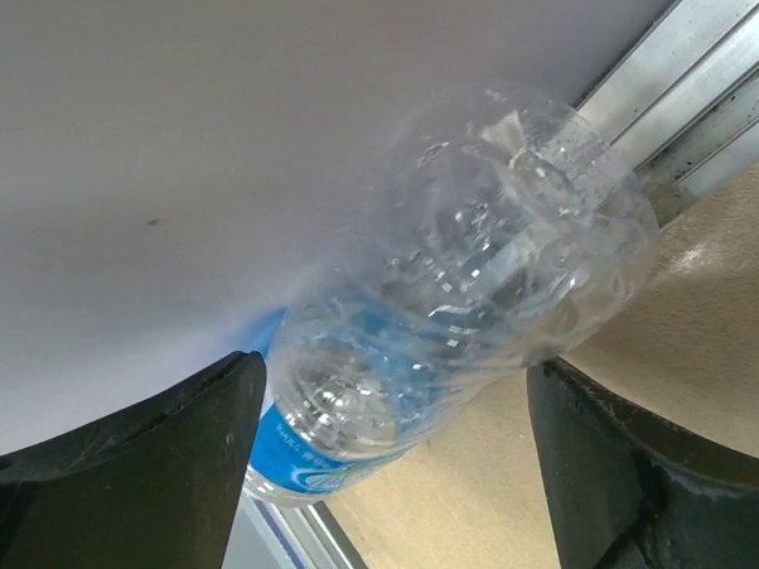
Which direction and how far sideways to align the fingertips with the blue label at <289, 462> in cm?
left: 3.4

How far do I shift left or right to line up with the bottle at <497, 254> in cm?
right: 2.3

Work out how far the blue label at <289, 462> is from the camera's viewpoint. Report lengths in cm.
17.1

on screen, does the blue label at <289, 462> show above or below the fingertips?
below

